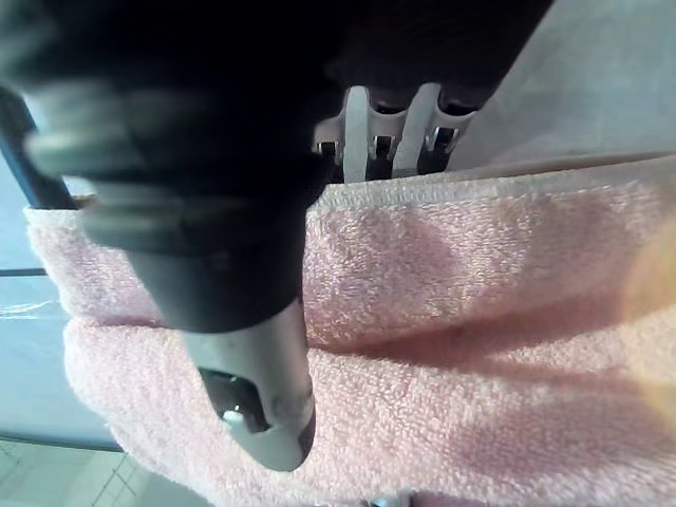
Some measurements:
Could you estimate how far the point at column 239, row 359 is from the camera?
The camera is 6.7 centimetres from the point at column 239, row 359.
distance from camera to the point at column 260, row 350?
Somewhere near 6.7 centimetres.
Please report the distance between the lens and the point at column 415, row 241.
11.4 centimetres from the camera.
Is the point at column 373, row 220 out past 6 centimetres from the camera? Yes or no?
yes
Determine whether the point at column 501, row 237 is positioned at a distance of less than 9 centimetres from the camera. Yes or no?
no
